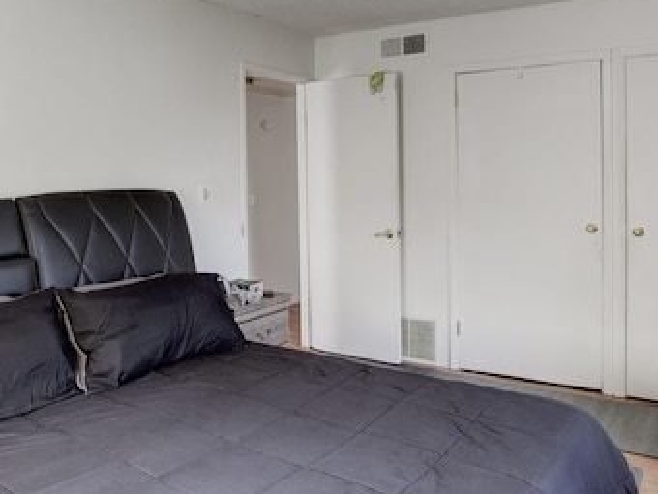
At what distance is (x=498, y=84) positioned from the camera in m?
3.84

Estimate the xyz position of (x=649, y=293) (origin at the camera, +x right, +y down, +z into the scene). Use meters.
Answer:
(1.86, 0.26, 3.55)

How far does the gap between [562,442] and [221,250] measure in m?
2.37

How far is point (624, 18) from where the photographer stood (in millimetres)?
3409

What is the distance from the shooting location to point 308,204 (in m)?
4.56

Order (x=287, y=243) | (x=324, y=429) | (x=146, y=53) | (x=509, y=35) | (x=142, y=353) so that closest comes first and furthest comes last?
(x=324, y=429) < (x=142, y=353) < (x=146, y=53) < (x=509, y=35) < (x=287, y=243)

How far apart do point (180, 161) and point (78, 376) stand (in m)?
1.55

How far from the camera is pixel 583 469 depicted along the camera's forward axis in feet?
5.70

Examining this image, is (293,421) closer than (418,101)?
Yes

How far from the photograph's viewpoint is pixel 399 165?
423cm

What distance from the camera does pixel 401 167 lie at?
425 centimetres

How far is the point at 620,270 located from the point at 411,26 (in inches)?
82.1

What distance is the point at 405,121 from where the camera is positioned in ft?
13.8

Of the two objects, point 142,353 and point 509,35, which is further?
point 509,35

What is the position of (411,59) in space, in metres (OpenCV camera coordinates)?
(0.58, -1.33, 4.12)

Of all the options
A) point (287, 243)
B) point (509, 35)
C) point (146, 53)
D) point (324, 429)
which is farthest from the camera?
point (287, 243)

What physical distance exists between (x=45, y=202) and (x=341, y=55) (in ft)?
8.44

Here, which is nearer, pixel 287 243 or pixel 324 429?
pixel 324 429

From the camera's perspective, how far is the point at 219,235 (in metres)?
3.65

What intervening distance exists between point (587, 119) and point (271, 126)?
10.3 ft

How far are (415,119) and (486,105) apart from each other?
20.2 inches

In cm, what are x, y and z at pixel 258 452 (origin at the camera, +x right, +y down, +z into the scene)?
(-19, 54, 168)

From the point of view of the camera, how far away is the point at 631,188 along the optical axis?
3514 mm
